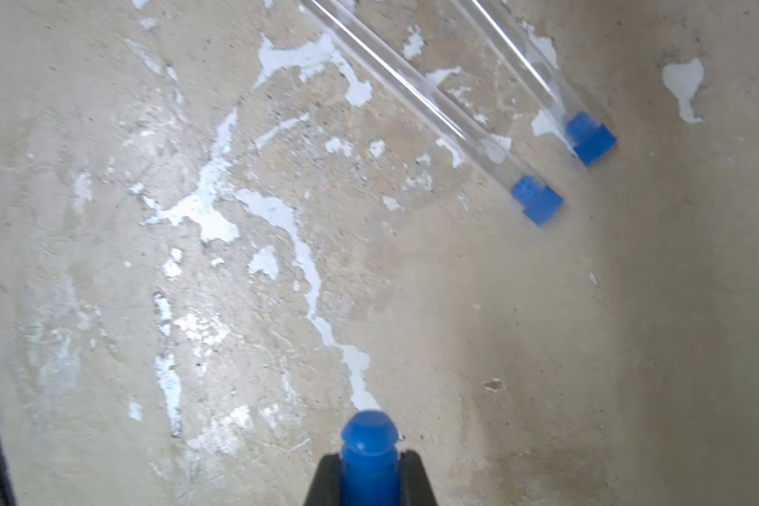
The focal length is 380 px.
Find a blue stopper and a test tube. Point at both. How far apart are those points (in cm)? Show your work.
Blue stopper: pixel (371, 457), depth ≈ 8.4 cm
Test tube: pixel (454, 126), depth ≈ 19.1 cm
Difference across the image ≈ 11.1 cm
Depth difference = 19.1 − 8.4 = 10.7 cm
Total distance = √(difference across the image² + depth difference²) = √(11.1² + 10.7²) = 15.4 cm
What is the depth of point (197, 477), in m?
0.195
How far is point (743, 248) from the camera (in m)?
0.192
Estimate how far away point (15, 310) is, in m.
0.195
